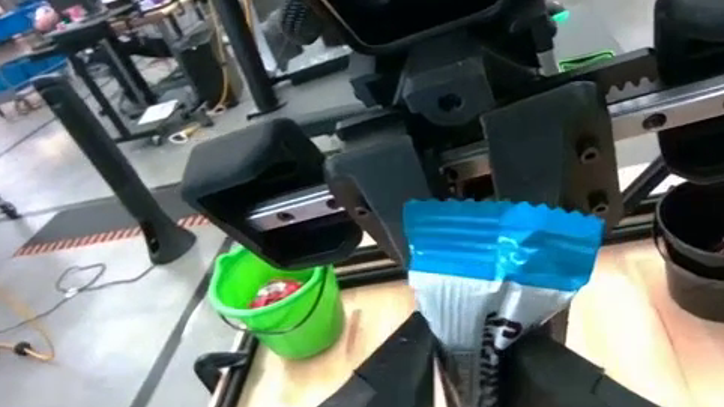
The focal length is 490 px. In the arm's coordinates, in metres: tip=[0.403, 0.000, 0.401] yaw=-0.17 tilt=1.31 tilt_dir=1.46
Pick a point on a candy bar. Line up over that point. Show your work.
Candy bar: at (497, 295)
Spot straight below the gripper: (463, 332)
Gap right in the picture ≈ 0.010 m
Gap up in the picture ≈ -0.015 m (measured parallel to the ground, though from here the point appears above the landing spot)
Picture right, in the arm's axes = (cos(yaw), sin(yaw)) = (cos(-0.17), sin(-0.17)) = (0.986, -0.169)
Picture up, in the arm's axes = (-sin(yaw), cos(yaw)) = (0.169, 0.986)
Move = gap right · picture right + gap up · picture up = 0.010 · (0.986, -0.169) + (-0.015) · (0.169, 0.986) = (0.007, -0.016) m
New position = tip + move = (0.403, 0.000) + (0.007, -0.016) = (0.410, -0.016) m
Distance to move = √(0.007² + (-0.016)²) = 0.017 m
Lined up already (within 0.02 m)? 0.017 < 0.02, so yes
